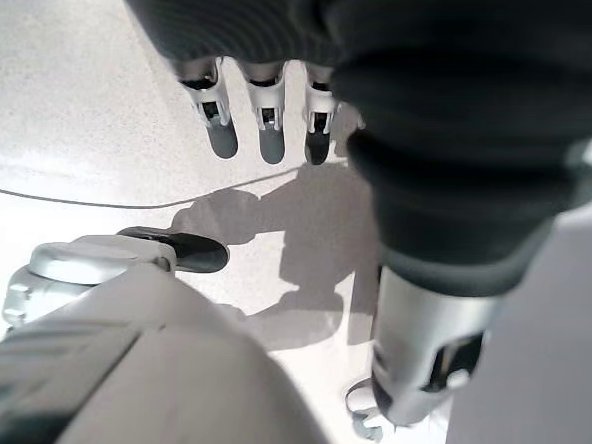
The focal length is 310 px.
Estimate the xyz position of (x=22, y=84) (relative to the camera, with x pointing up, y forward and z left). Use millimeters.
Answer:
(222, 513, 444)

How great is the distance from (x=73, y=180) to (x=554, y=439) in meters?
0.785

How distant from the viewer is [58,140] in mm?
528

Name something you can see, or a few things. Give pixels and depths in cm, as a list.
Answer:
- floor (64, 98): 53.2 cm

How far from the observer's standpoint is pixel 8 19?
507 millimetres

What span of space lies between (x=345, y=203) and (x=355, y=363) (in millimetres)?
366

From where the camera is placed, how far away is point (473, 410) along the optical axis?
461 mm

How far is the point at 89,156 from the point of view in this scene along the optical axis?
54.3cm

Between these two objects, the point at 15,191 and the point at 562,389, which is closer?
the point at 562,389

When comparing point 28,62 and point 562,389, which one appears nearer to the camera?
point 562,389

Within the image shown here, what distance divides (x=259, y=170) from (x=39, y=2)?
0.440 m

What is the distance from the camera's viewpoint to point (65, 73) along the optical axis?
1.749 feet

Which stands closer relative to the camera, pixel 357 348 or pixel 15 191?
pixel 15 191

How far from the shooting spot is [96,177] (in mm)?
546

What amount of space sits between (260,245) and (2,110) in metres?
0.477

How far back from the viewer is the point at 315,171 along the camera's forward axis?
0.667 m

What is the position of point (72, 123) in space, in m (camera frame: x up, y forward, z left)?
(0.166, 0.536, 0.380)

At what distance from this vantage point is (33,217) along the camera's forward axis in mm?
511
